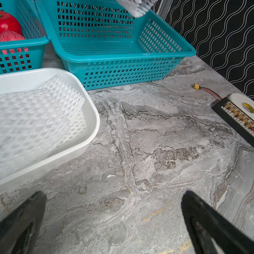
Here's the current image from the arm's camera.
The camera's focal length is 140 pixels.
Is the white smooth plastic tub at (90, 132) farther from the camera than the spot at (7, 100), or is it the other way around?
the white smooth plastic tub at (90, 132)
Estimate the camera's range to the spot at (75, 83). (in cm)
25.5 cm
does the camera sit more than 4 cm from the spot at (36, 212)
yes
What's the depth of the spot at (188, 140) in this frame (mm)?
348 mm
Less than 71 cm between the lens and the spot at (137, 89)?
yes
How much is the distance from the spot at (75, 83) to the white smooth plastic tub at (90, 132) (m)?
0.099 m
